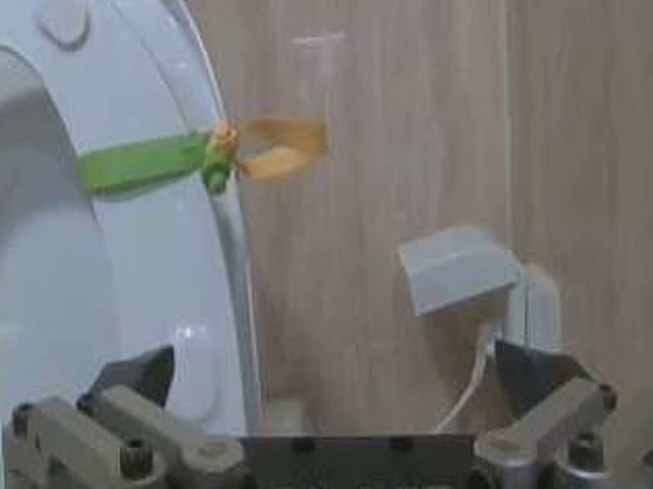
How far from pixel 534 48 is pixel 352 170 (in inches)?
8.42

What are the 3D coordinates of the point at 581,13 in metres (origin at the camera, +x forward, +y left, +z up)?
(0.600, -0.232, 0.159)

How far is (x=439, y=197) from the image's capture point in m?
0.734

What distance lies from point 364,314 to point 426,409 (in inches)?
4.01

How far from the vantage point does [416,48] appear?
72.6 centimetres

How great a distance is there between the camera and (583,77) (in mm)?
602

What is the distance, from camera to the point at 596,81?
58.7cm

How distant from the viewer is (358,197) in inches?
29.02

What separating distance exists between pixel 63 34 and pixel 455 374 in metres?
0.484

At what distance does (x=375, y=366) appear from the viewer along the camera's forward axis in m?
0.750

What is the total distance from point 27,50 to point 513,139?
50.7cm

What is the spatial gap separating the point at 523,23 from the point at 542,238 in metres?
0.173

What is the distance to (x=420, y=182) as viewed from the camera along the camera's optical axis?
73.6 cm

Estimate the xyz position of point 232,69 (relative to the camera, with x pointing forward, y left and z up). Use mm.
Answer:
(726, 104, 147)

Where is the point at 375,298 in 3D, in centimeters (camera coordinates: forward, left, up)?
(74.5, -5.3, -4.2)

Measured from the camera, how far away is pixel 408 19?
0.724 metres

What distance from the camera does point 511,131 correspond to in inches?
29.00
